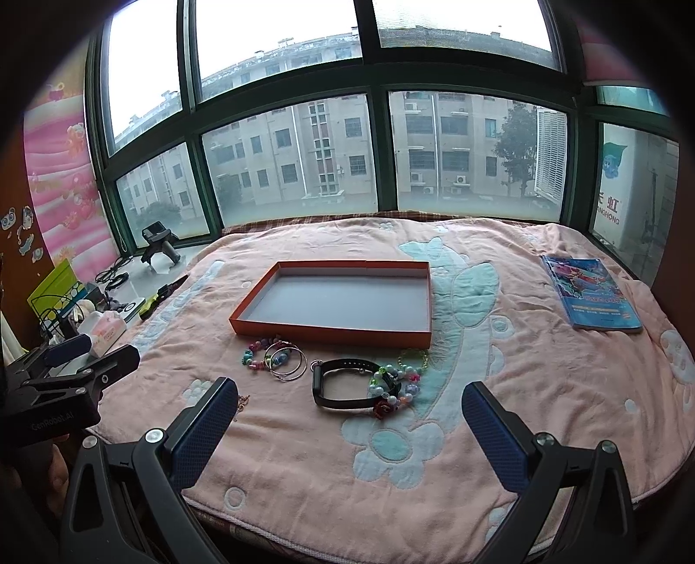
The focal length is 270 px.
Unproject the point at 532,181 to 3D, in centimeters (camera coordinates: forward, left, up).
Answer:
(61.5, -56.2, 35.7)

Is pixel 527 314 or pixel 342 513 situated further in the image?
pixel 527 314

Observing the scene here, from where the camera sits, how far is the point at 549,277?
1.390 ft

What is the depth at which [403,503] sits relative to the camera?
17.6 centimetres

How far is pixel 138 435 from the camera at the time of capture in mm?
235

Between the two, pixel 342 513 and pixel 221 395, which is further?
pixel 342 513

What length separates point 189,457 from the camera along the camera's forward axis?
0.205 feet

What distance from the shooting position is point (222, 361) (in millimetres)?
352

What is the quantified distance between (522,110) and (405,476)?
2.869 feet

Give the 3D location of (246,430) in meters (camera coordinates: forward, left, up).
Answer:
(0.255, 0.113, -0.146)

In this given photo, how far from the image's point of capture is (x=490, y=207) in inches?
27.46

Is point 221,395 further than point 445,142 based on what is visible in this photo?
No

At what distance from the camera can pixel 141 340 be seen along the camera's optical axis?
0.422 m

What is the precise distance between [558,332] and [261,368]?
1.417 feet

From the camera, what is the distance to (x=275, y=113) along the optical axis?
2.068ft

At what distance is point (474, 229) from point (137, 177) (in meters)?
1.289

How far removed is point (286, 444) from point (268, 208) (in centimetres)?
77.1

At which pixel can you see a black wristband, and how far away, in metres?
[345, 383], 0.303 metres

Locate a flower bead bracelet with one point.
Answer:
(393,388)
